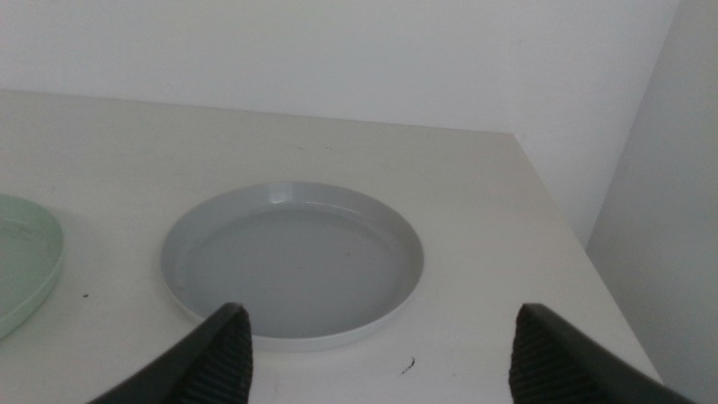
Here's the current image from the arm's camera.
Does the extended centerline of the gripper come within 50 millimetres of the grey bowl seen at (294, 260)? no
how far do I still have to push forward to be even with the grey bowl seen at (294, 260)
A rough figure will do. ~25 centimetres
